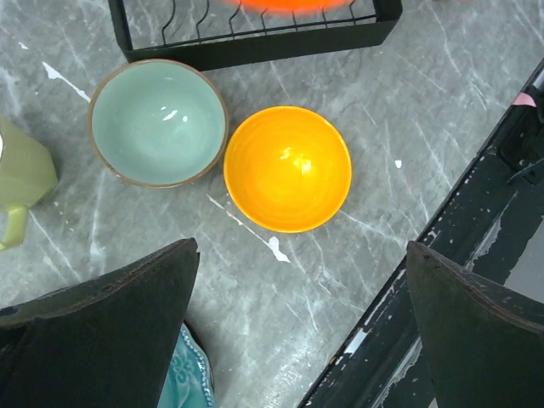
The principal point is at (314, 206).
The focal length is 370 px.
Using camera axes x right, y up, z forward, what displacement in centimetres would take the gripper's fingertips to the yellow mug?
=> (-22.3, 3.8, 12.1)
